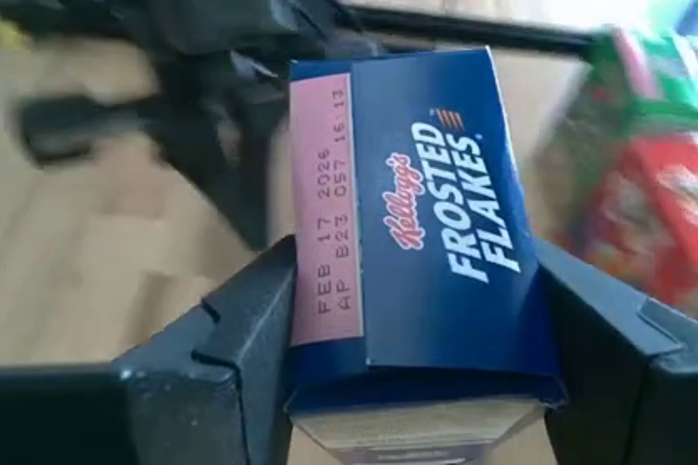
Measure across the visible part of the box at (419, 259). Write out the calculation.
Real size: about 3.8 cm
Opposite edges: (298, 268), (532, 252)
Size in the image = sqrt((532 - 298)^2 + (268 - 252)^2) = 235 px
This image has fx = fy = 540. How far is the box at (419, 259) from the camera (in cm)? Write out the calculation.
Distance = focal length * real size / size in the image = 540 * 3.8 / 235 = 8.7 cm
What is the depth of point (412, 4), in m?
0.55
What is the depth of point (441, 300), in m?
0.08
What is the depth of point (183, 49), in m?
0.24
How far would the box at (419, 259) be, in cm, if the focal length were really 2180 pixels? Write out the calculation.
Distance = focal length * real size / size in the image = 2180 * 3.8 / 235 = 35.3 cm
